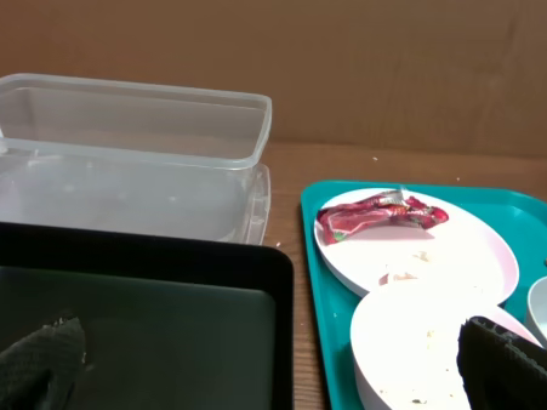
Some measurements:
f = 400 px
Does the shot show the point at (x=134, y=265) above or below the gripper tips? above
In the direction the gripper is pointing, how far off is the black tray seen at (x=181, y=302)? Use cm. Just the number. 17.3
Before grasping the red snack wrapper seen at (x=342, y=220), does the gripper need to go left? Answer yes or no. no
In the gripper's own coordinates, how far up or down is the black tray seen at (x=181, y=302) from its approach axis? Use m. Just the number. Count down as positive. +0.145
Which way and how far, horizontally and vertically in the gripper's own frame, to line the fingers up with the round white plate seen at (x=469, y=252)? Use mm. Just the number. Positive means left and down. (-194, +150)
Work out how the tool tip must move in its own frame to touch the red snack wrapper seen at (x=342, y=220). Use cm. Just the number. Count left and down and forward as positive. (-6.6, +11.7, +25.6)
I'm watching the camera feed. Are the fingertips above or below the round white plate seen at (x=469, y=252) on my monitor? below
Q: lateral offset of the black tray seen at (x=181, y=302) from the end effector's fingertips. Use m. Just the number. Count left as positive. +0.073
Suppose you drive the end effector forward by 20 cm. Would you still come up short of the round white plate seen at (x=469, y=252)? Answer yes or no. yes
